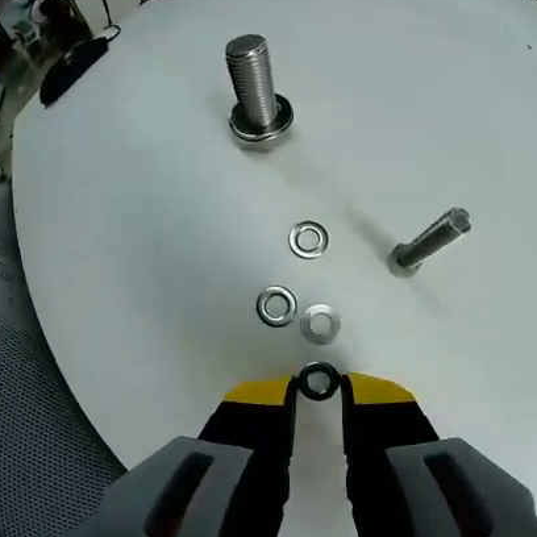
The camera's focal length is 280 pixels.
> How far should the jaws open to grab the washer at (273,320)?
~19 mm.
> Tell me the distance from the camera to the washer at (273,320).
~130 mm.
